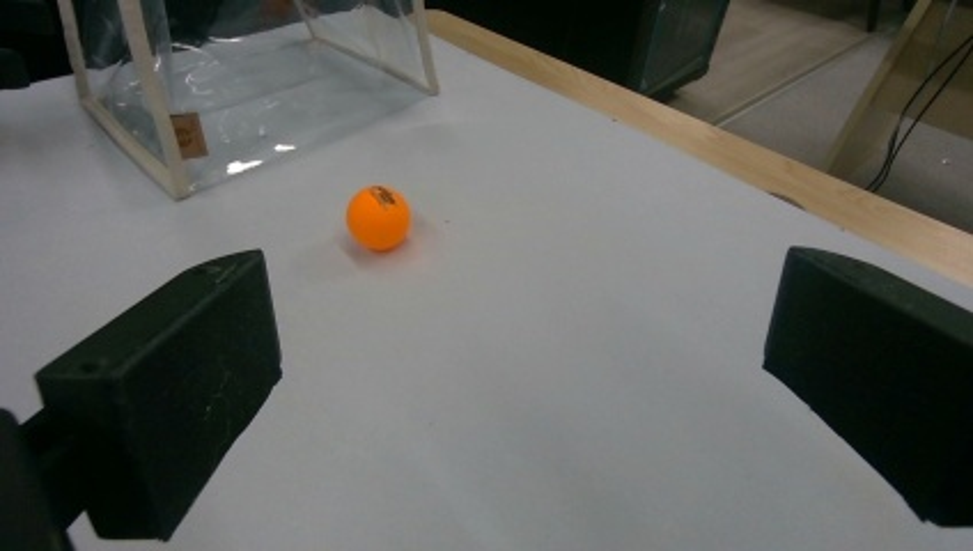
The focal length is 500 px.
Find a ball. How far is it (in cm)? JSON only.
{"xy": [379, 216], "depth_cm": 29.9}
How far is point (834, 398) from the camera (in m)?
0.076
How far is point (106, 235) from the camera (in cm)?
33.0
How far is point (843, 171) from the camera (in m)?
1.467
